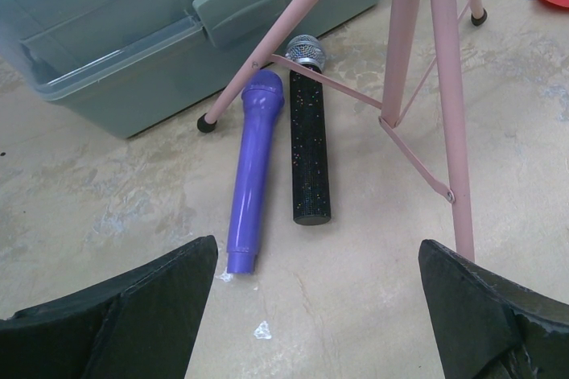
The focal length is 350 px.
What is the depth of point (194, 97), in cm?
42.8
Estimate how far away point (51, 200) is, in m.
0.41
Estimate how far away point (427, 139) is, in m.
0.41
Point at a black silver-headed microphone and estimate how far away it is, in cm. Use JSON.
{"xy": [305, 52], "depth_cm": 40.7}
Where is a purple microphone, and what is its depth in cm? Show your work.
Position in the image: (262, 92)
Edges: (246, 272), (265, 70)
Apparent span = sqrt((265 - 246)**2 + (272 - 70)**2) = 203 px
True span ~ 22.9 cm
Depth = focal length * true span / apparent span = 350 * 22.9 / 203 = 39.5 cm
